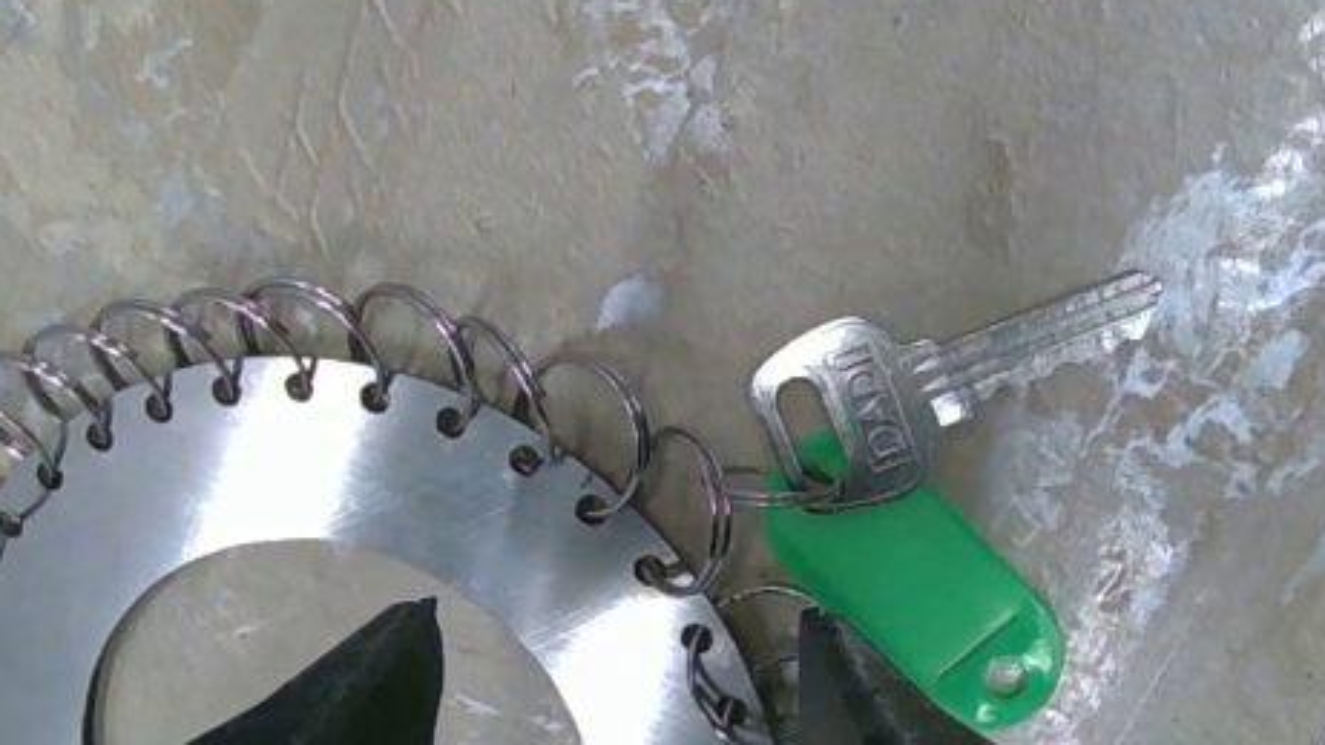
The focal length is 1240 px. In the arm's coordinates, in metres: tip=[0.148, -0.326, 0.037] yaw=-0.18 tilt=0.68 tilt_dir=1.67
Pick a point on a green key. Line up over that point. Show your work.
Green key: pixel (895, 565)
Spot straight below the gripper: (661, 576)
Gap right in the picture ≈ 0.032 m
Gap up in the picture ≈ 0.004 m
Picture right, in the arm's axes = (cos(yaw), sin(yaw)) = (cos(-0.18), sin(-0.18)) = (0.984, -0.179)
Picture up, in the arm's axes = (-sin(yaw), cos(yaw)) = (0.179, 0.984)
Move = gap right × picture right + gap up × picture up = 0.032 × (0.984, -0.179) + 0.004 × (0.179, 0.984) = (0.032, -0.002) m
New position = tip + move = (0.148, -0.326) + (0.032, -0.002) = (0.180, -0.328) m
Length of the move = √(0.032² + (-0.002)²) = 0.032 m
Lined up before moving (within 0.02 m)? 0.032 ≥ 0.02, so no
